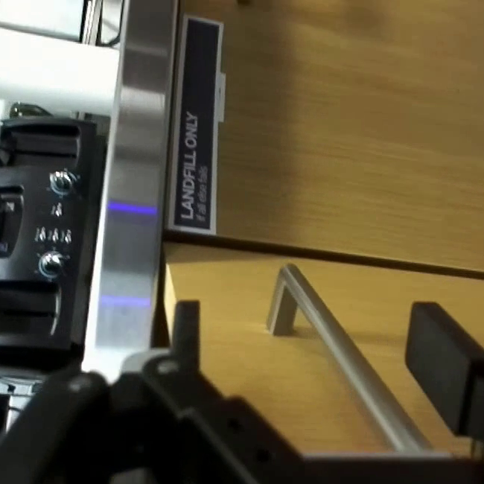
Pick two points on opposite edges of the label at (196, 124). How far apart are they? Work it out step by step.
Physical span: about 3.0 cm
Endpoints: (178, 124), (218, 126)
Span in pixels = sqrt((218 - 178)^2 + (126 - 124)^2) = 40 px
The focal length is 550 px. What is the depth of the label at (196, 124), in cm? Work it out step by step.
Depth = focal length * physical span / span in pixels = 550 * 3.0 / 40 = 41.2 cm
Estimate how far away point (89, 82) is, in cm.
72.2
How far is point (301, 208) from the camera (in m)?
0.399
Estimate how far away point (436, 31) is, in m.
0.488
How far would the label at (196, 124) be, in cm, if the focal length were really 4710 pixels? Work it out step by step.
Depth = focal length * physical span / span in pixels = 4710 * 3.0 / 40 = 353.2 cm
